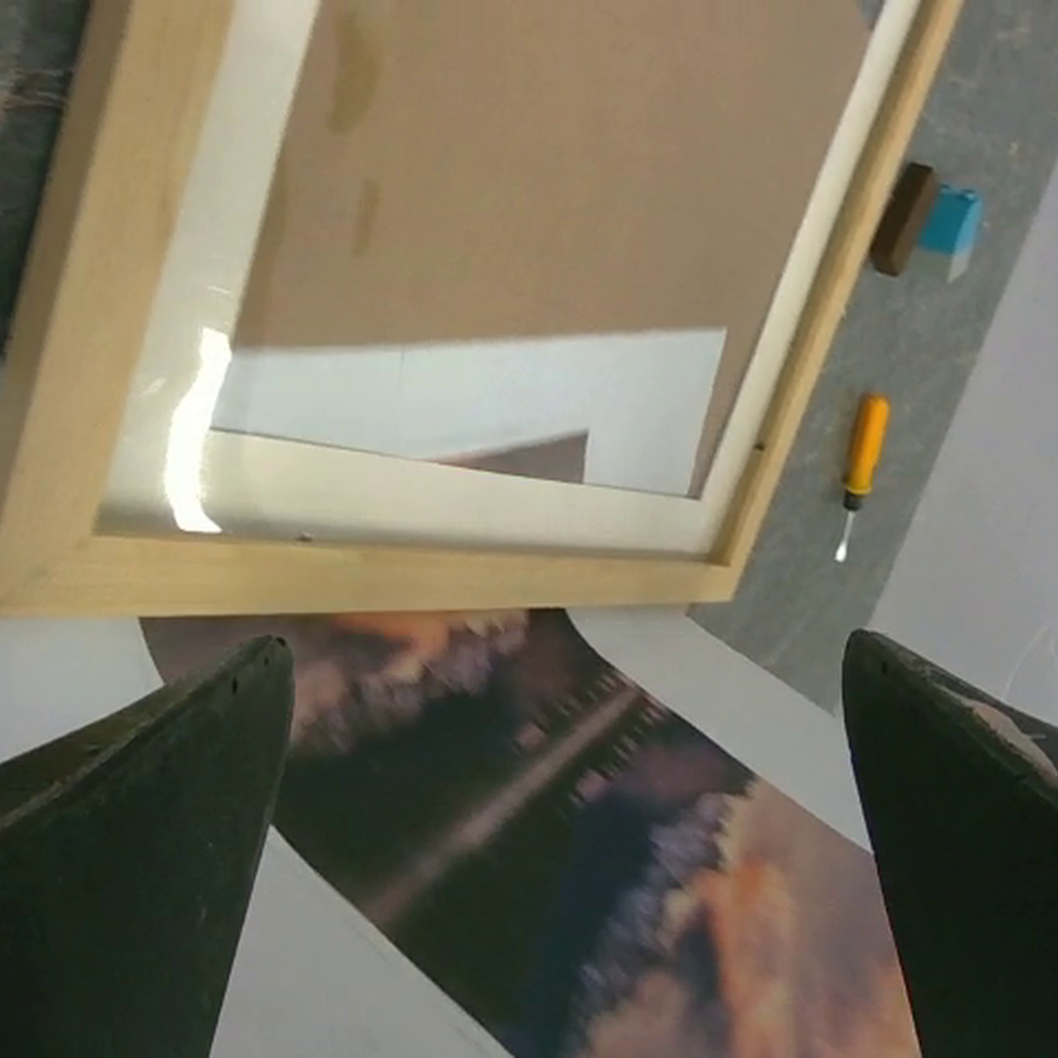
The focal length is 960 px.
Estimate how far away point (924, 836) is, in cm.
11.3
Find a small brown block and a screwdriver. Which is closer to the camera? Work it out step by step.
Small brown block: pixel (913, 197), depth ≈ 56.9 cm
Screwdriver: pixel (873, 408), depth ≈ 65.7 cm
Comparison: 56.9 < 65.7
Answer: small brown block
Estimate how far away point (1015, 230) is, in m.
0.81
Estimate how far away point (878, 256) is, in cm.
57.5
